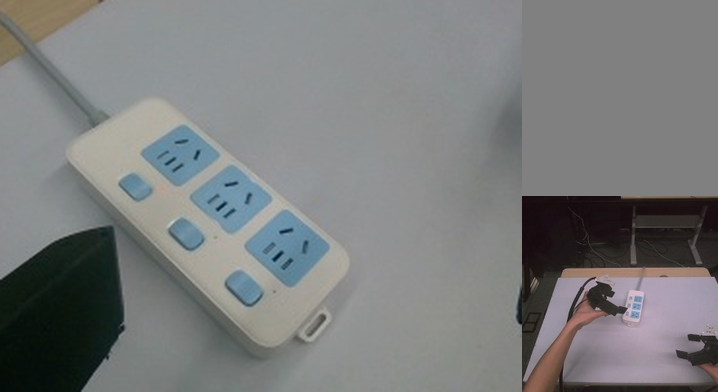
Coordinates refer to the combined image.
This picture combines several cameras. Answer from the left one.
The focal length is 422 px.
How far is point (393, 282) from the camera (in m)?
0.252
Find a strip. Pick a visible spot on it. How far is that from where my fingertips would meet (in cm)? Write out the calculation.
Where the fingertips would meet: at (319, 237), depth ≈ 11.2 cm
Strip: at (210, 222), depth ≈ 22.5 cm
Ahead = object depth - fingertip depth = 22.5 - 11.2 = 11.3 cm
Right of the fingertips ≈ -4.7 cm
Down from the fingertips ≈ -0.2 cm
Distance = sqrt(ahead^2 + right^2 + down^2) = sqrt(11.3^2 + (-4.7)^2 + (-0.2)^2) = 12.2 cm
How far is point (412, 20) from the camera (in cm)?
39.3
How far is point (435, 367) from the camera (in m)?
0.229
